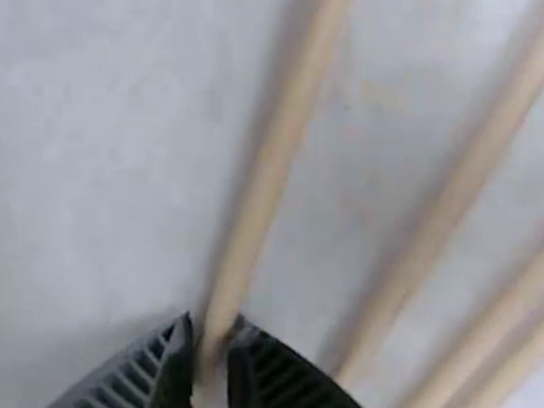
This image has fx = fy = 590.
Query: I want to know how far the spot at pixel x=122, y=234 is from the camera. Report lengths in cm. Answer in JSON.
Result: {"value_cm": 12.3}
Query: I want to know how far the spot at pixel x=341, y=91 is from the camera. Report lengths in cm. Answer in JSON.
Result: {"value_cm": 11.4}
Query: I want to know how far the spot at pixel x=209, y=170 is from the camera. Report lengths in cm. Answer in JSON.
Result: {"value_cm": 11.9}
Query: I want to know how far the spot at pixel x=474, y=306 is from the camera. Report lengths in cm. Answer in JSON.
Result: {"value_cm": 12.3}
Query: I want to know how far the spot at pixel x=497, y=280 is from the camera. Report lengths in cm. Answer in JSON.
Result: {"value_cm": 12.1}
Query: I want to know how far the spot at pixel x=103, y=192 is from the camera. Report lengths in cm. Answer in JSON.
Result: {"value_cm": 12.1}
